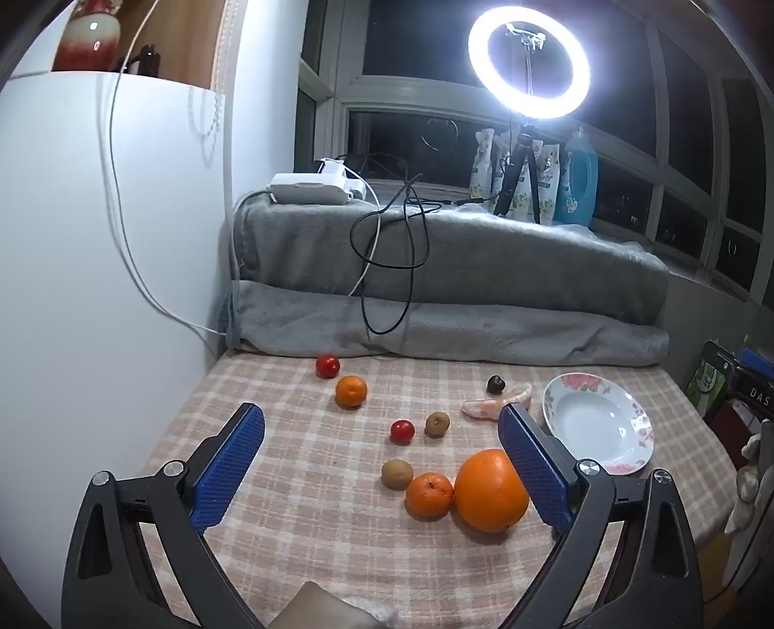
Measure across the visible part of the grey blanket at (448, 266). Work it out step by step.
True span ≈ 21.8 cm
Opposite edges: (444, 358), (451, 209)
Span in pixels = √((451 − 444)² + (358 − 209)²) = 149 px
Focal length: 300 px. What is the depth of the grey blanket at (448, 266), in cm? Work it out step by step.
Depth = focal length × true span ÷ span in pixels = 300 × 21.8 ÷ 149 = 43.9 cm
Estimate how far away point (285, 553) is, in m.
0.176
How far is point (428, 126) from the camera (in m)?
0.962
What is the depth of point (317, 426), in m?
0.308
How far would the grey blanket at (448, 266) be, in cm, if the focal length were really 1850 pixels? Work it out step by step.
Depth = focal length × true span ÷ span in pixels = 1850 × 21.8 ÷ 149 = 270.7 cm
